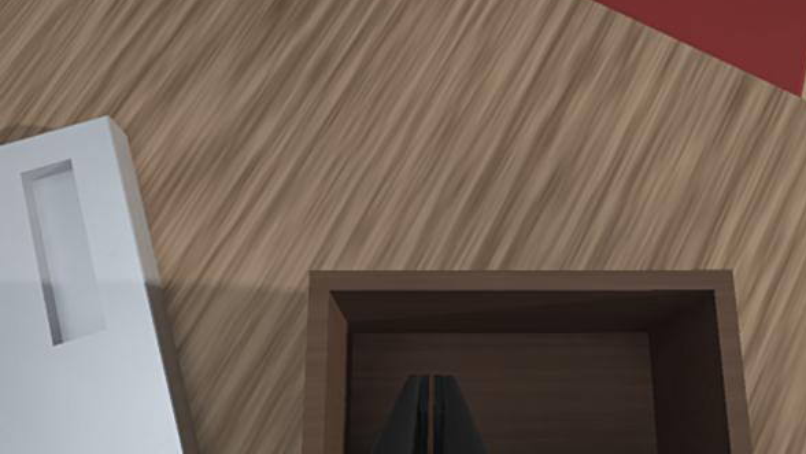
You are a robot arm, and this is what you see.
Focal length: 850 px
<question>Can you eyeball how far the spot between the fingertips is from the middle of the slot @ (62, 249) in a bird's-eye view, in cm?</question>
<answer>11.8</answer>
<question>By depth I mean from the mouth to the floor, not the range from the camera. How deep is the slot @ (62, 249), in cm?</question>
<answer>0.8</answer>
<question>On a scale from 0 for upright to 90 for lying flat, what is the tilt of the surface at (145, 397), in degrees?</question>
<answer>90</answer>
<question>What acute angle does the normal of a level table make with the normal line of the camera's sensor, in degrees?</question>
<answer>16</answer>
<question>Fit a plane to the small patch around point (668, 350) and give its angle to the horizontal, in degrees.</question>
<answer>90</answer>
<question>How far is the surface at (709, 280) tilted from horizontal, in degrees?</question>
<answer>0</answer>
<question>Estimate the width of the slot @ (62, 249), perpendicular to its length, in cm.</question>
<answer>1.5</answer>
